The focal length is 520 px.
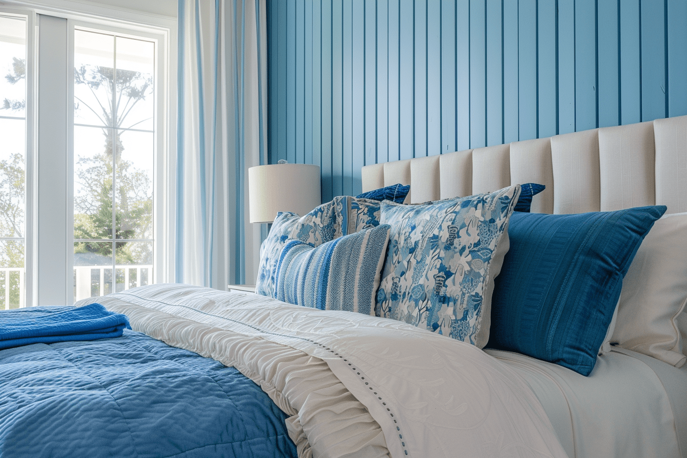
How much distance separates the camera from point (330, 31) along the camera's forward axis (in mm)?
3018

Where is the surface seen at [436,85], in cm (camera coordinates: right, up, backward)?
(40, 62, -227)

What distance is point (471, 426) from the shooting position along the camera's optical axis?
784mm

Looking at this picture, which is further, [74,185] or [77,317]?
[74,185]

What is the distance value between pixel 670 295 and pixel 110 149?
3.35 meters

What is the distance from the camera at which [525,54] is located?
188cm

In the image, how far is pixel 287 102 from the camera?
11.5 feet

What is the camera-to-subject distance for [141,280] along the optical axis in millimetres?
3611

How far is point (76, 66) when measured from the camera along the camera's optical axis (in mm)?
3445

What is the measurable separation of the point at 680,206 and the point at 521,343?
23.5 inches

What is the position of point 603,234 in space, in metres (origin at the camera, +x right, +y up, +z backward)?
(0.58, -0.01, -1.17)

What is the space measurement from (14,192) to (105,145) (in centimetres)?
61

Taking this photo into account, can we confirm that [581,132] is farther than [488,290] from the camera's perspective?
Yes

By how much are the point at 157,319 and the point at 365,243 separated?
1.95ft

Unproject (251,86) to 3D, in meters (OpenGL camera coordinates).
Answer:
(-0.65, 1.00, -3.67)

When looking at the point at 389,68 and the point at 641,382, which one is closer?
the point at 641,382

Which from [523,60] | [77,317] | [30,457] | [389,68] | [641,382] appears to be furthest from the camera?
[389,68]

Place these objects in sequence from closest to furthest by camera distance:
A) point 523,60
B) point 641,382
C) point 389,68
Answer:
point 641,382 < point 523,60 < point 389,68

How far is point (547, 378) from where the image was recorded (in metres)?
1.06

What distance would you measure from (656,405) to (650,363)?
108 mm

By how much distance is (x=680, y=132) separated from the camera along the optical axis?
135cm

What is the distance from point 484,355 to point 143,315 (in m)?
1.00

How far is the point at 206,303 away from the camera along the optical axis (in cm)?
149
